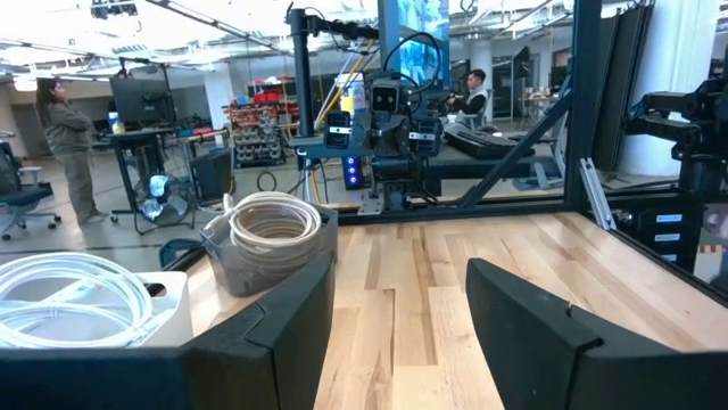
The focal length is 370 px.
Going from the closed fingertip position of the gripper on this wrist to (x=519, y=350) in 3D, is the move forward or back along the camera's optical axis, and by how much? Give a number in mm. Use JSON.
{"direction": "back", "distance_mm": 33}

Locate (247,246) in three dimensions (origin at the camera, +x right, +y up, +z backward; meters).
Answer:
(-0.169, -0.053, -0.521)

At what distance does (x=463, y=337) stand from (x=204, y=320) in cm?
31.3

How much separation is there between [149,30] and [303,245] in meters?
4.621

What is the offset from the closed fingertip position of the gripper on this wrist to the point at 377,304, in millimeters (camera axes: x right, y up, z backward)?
(1, -93, -326)

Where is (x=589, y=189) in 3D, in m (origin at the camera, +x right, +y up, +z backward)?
(0.383, 0.034, -0.630)

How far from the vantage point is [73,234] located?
3.432 meters

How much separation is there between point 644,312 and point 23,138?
580.3 centimetres

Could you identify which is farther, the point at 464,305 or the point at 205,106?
the point at 205,106

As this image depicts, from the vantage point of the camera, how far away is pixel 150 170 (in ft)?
11.631

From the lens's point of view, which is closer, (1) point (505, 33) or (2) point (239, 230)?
(2) point (239, 230)

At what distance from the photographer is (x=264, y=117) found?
4298mm

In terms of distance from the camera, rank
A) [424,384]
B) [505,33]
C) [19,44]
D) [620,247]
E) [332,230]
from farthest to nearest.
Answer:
[19,44], [505,33], [332,230], [620,247], [424,384]

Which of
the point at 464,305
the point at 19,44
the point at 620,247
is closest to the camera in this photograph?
the point at 464,305

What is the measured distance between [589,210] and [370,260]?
1.313 feet

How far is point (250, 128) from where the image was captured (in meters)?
4.294

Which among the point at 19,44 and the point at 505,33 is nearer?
the point at 505,33

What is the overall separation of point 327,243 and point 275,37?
4200 mm

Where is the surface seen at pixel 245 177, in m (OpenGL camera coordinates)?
(-1.405, 0.368, -4.237)

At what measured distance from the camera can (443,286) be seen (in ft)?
1.466

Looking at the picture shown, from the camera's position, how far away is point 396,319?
402 millimetres

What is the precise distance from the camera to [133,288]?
0.422 metres

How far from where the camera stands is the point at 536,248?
0.494 metres

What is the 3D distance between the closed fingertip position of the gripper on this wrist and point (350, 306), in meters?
0.344

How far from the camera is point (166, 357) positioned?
0.035m

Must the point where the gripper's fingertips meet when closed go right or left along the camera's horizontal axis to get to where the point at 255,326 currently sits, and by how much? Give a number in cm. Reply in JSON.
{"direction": "left", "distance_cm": 3.0}

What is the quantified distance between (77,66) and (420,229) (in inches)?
202.07
